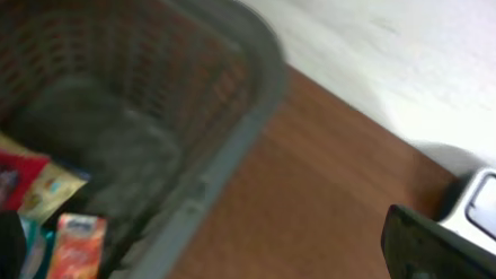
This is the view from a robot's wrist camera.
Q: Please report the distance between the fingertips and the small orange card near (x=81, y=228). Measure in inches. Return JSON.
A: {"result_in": 14.6}
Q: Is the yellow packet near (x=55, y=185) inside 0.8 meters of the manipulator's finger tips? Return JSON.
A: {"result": true}
